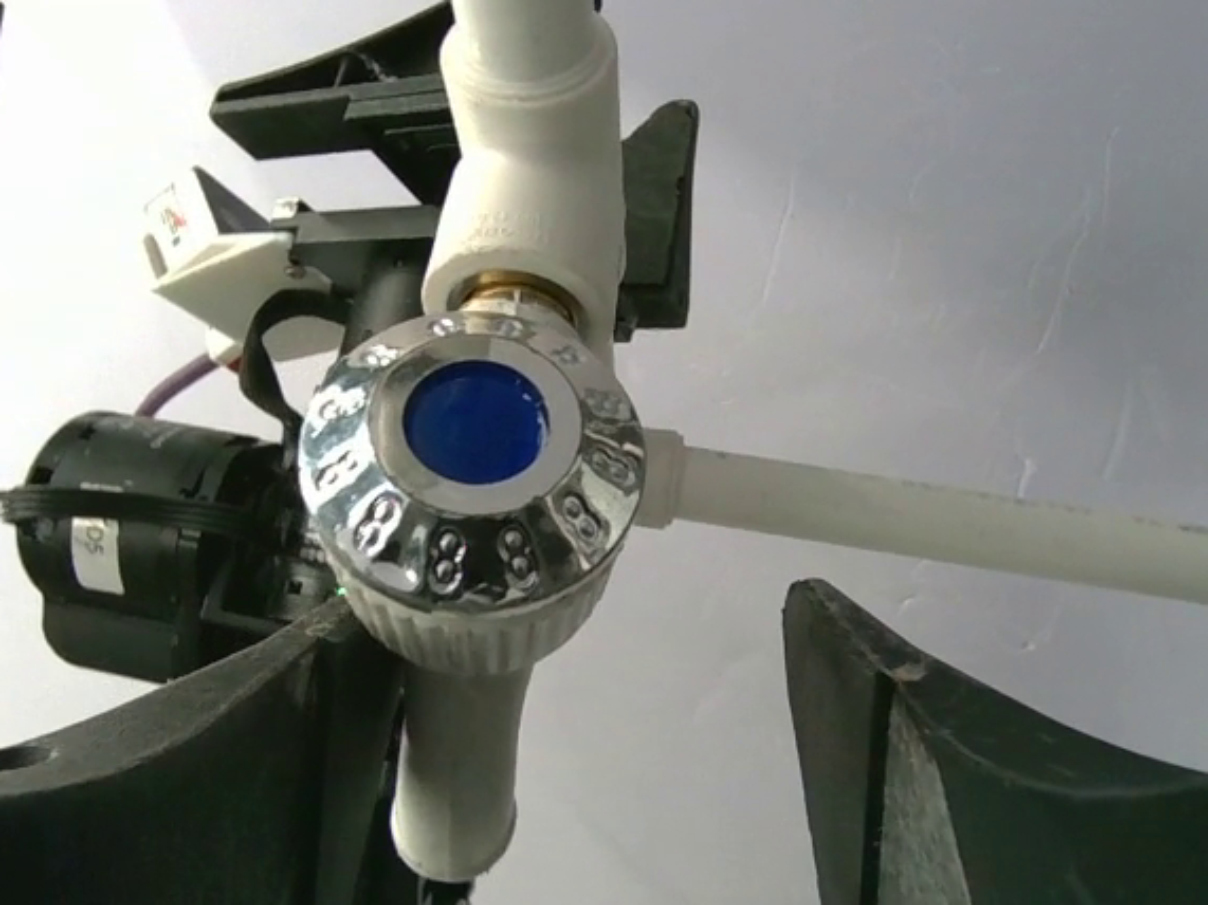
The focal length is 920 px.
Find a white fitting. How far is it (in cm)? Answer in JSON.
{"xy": [532, 208], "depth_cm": 16.9}
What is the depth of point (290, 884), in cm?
9.7
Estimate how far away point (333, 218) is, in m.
0.26
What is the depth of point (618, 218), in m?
0.18
